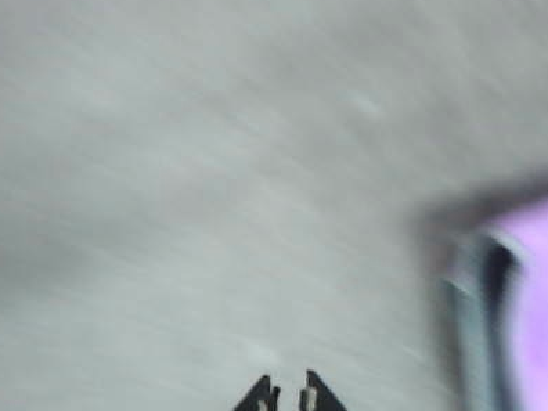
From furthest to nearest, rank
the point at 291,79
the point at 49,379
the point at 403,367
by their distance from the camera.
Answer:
the point at 291,79
the point at 403,367
the point at 49,379

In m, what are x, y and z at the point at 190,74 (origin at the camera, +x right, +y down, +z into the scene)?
(-0.045, -0.071, 0.347)

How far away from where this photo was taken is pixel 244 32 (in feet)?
1.167

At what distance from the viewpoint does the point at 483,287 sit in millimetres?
314

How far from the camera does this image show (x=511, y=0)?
1.239 ft

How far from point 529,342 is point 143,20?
0.267 meters

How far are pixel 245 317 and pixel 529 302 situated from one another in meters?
0.146

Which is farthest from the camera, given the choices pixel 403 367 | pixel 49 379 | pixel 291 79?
pixel 291 79

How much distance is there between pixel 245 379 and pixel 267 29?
0.628ft

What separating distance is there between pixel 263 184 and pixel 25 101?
0.427 ft

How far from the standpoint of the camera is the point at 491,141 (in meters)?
0.359

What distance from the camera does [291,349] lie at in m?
0.322

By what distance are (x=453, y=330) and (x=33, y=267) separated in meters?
0.220

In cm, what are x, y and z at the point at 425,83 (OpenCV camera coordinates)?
(8.6, -6.9, 36.1)

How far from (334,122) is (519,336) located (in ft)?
0.491

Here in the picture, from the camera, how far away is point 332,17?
0.363 meters

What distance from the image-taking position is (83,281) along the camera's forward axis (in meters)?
0.318

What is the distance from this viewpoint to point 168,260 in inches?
12.78

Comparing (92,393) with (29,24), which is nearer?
(92,393)

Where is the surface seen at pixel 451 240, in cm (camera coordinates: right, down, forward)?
(9.8, 1.9, 34.4)

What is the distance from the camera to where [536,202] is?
0.354m

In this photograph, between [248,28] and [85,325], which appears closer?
[85,325]

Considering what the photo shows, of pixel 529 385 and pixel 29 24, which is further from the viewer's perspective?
pixel 29 24
